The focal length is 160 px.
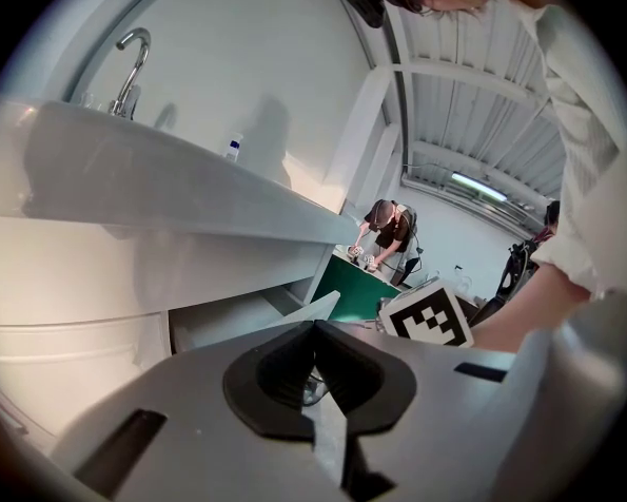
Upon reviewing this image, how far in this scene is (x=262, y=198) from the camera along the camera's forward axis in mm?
122

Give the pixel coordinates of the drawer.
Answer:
[247, 317]

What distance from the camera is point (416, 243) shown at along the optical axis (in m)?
3.23

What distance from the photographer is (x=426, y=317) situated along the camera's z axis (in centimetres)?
9.8

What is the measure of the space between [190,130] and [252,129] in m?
0.28

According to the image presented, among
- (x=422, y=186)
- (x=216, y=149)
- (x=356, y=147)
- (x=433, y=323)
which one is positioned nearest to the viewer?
(x=433, y=323)

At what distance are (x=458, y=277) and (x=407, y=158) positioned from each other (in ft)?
9.31

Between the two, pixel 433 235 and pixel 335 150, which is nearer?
pixel 335 150

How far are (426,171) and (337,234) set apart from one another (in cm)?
387.9

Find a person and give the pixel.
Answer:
(387, 230)

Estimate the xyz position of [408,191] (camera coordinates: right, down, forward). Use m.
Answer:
(2.221, -1.393, 3.273)

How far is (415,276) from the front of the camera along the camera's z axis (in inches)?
128.20

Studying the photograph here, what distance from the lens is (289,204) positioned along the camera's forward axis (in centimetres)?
14.9

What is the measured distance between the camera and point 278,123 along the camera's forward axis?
68.5cm

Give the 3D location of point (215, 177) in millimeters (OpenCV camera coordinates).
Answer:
(-61, -46, 85)

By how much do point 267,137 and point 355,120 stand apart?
2.961ft

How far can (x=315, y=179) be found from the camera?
3.771 ft

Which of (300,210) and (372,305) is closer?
(300,210)

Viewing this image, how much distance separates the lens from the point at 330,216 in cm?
22.8
